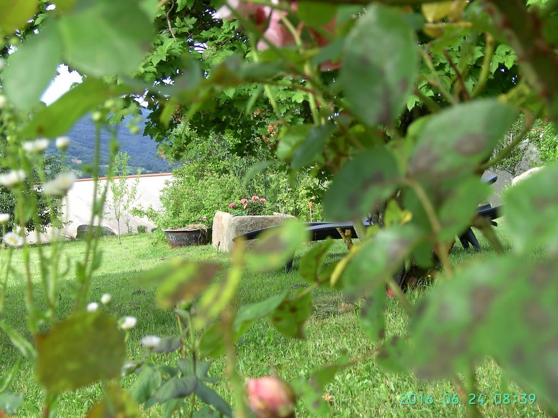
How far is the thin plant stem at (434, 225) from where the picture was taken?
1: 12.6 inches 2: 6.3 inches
1
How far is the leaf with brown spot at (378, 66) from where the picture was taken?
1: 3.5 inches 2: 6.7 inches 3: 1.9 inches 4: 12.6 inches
4
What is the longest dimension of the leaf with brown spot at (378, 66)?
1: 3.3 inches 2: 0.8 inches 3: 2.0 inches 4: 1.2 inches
3
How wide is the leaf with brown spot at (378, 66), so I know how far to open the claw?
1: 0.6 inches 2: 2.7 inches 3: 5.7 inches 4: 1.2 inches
4
